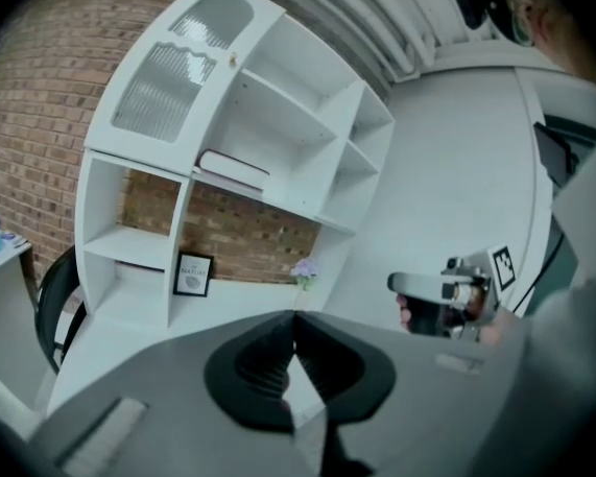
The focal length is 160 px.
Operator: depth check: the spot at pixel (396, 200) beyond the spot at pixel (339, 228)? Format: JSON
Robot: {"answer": true}
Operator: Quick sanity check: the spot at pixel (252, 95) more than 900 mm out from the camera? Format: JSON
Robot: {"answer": false}
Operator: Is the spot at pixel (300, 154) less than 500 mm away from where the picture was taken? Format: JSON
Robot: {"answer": false}
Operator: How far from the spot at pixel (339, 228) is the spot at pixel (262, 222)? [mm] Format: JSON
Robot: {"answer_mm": 387}
